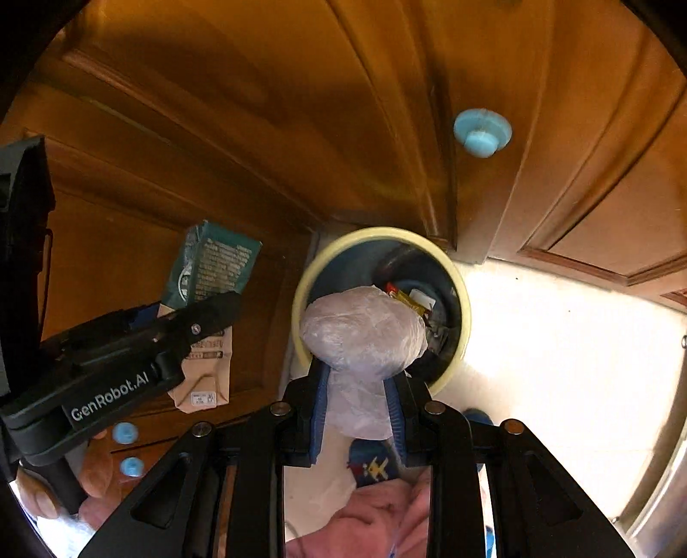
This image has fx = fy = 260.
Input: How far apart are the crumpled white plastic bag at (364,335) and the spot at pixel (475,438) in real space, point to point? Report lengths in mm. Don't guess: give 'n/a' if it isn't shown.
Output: 64 millimetres.
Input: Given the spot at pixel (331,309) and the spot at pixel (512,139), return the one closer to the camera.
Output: The spot at pixel (331,309).
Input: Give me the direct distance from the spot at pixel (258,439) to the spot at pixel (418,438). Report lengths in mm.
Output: 49 millimetres.
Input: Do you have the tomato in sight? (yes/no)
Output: No.
